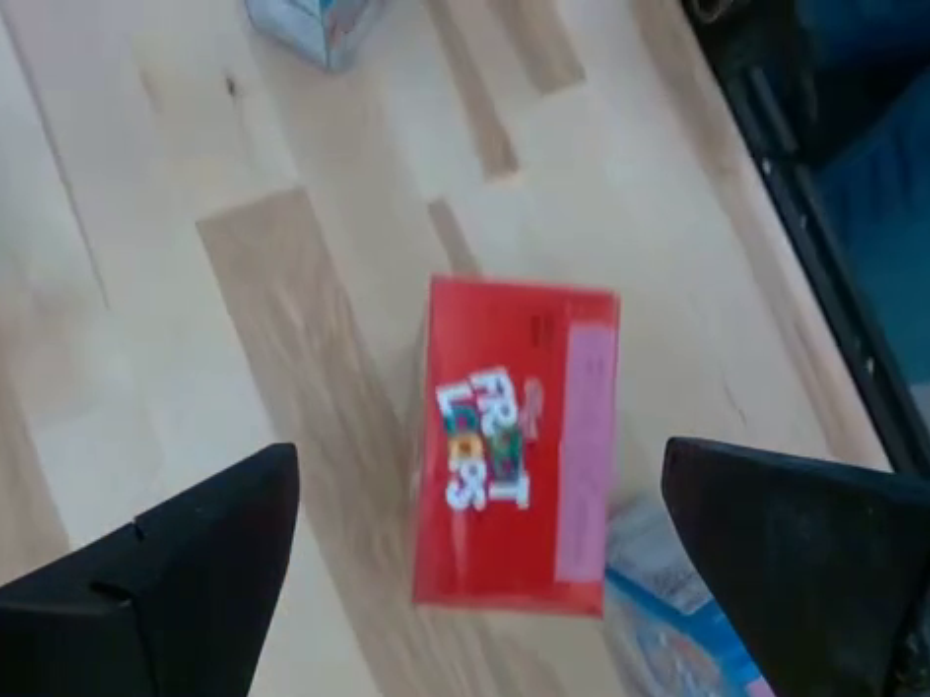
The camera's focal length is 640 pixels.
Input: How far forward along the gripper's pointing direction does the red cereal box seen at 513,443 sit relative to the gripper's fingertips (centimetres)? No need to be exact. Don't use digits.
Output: Three centimetres.
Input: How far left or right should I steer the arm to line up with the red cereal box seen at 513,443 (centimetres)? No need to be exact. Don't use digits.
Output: Right: one centimetre.
